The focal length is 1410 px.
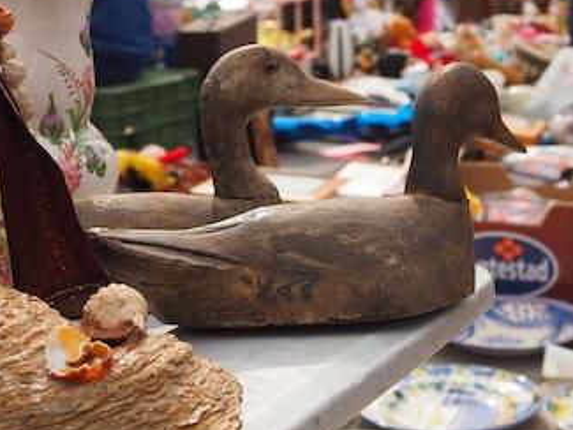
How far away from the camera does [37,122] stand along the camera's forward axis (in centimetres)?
146

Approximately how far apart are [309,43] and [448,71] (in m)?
4.54

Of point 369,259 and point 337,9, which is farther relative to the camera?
point 337,9

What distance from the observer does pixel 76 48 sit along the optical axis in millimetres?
1502

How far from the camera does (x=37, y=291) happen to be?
121 cm

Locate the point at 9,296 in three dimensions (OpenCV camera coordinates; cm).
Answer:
(-21, 6, 108)

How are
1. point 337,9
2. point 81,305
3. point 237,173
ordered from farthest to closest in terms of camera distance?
point 337,9 > point 237,173 > point 81,305

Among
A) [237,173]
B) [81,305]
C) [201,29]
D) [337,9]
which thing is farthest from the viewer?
[337,9]

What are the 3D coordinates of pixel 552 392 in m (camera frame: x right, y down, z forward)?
(0.59, 0.39, 3.11)

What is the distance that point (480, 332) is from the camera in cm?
337

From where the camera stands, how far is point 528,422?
2.95m

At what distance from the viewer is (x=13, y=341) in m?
1.03

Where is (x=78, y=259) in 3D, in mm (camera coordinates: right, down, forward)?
(-177, 38, 1225)

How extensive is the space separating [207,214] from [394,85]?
4.19 meters

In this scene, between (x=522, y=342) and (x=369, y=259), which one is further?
(x=522, y=342)

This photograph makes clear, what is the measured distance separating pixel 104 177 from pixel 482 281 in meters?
0.43

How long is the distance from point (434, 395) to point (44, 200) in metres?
1.92

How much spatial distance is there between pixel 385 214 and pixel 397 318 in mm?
103

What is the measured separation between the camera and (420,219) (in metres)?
1.35

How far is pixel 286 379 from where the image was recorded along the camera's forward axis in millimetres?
1167

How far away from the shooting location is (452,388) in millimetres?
3040

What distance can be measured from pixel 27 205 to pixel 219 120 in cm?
29

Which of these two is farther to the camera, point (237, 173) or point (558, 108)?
point (558, 108)
